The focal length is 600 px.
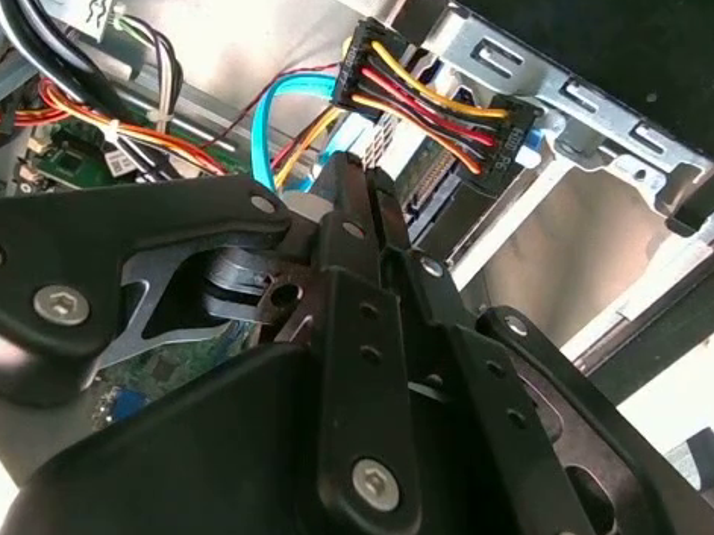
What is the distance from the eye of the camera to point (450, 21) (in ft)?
0.463

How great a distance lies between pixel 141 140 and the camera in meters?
0.242

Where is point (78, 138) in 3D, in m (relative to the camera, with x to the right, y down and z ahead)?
(-0.161, -0.074, 0.330)

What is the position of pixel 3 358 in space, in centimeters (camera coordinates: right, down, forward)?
(-4.0, 1.0, 6.5)

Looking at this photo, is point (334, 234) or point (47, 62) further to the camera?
point (47, 62)

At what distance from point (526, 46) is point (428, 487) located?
0.347 ft

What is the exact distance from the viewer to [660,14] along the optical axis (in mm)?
135

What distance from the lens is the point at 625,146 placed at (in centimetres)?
16.1

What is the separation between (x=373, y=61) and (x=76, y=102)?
13.4cm

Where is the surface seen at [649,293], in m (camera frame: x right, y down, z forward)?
(0.089, 0.008, 0.191)

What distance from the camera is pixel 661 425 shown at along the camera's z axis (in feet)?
1.616

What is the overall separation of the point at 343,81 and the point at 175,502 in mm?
134

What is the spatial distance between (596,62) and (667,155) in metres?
0.038

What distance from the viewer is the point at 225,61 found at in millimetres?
321

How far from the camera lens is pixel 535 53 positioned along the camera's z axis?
0.144 meters

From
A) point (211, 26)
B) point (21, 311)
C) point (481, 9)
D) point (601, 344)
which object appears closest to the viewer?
point (21, 311)

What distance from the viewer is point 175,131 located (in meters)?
0.339

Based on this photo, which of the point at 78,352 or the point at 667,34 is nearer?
the point at 78,352

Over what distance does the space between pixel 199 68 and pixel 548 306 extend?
0.220 metres

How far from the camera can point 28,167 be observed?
32.2 centimetres

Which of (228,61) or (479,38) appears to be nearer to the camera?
(479,38)

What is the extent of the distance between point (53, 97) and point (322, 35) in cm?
14.2

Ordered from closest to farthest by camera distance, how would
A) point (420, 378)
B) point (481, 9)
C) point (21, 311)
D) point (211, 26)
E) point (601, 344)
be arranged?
point (21, 311), point (420, 378), point (481, 9), point (601, 344), point (211, 26)
